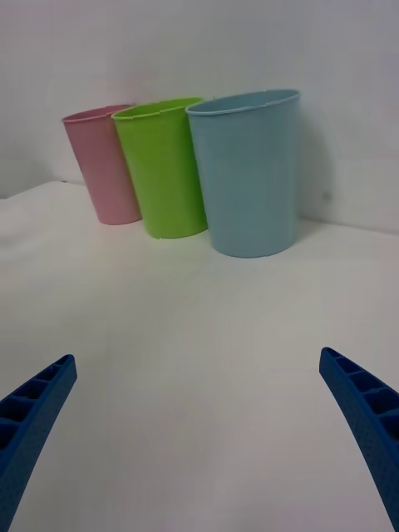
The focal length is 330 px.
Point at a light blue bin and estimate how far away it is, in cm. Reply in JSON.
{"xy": [247, 160], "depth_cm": 43.7}
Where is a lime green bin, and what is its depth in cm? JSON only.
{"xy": [158, 150], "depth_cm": 53.2}
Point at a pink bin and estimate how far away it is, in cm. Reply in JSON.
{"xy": [95, 141], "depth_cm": 62.1}
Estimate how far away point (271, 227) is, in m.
0.495
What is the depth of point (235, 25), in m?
0.509
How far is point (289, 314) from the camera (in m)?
0.401
